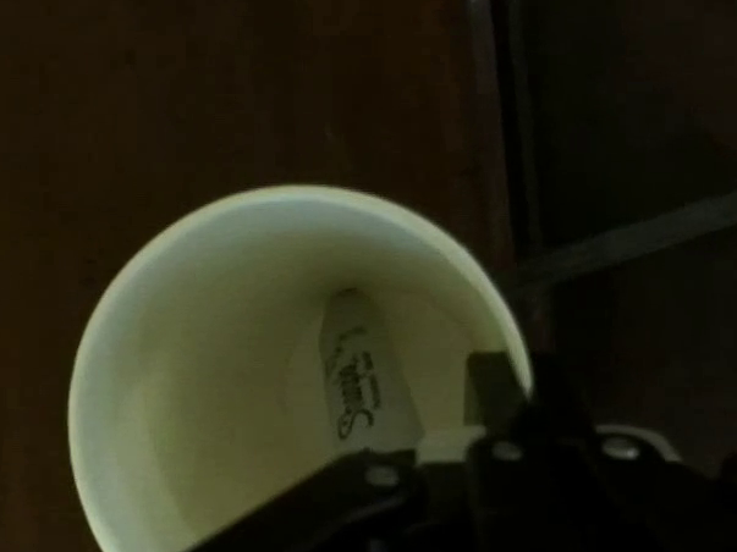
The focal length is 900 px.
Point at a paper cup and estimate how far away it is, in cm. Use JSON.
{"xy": [197, 386], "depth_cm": 19.8}
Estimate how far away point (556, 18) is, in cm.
51.0
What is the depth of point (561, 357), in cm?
51.5
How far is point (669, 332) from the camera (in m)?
0.502
